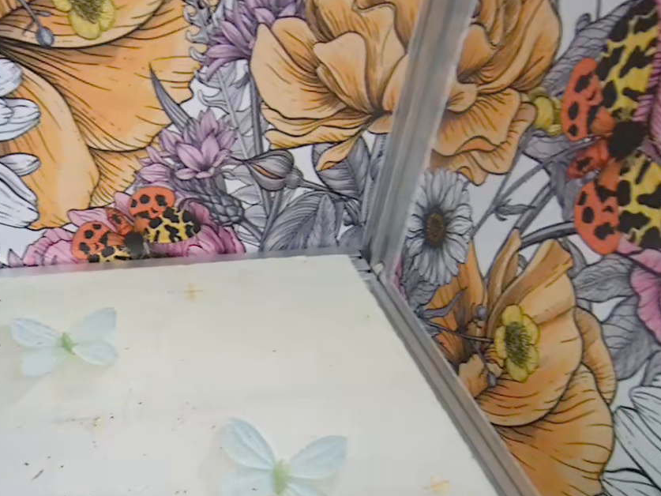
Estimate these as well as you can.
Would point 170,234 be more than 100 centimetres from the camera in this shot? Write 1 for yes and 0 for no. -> 0
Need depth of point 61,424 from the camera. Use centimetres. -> Close to 36.9 centimetres.
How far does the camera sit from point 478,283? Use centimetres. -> Estimated at 57.1 centimetres.
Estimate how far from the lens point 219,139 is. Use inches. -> I'd estimate 23.6 inches.
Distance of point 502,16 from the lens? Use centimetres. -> Point 502,16 sits about 54.1 centimetres away.
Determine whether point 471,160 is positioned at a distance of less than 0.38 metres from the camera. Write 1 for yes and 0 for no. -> 0
